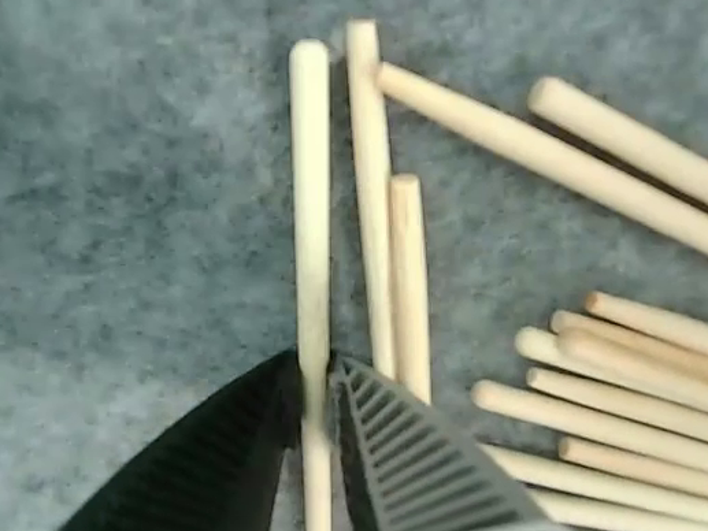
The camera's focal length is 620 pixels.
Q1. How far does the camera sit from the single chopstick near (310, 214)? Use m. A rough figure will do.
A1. 0.09 metres.

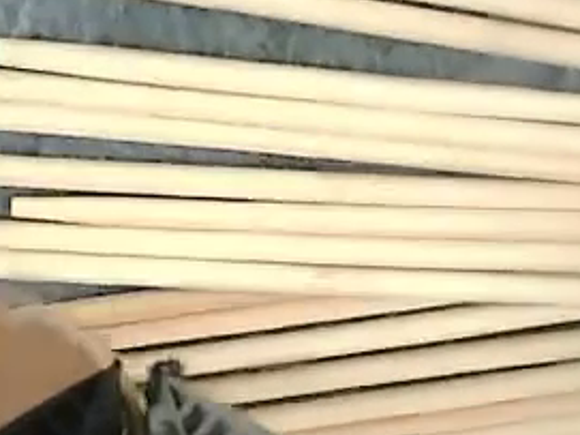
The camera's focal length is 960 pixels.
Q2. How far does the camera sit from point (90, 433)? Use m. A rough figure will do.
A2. 0.12 metres.

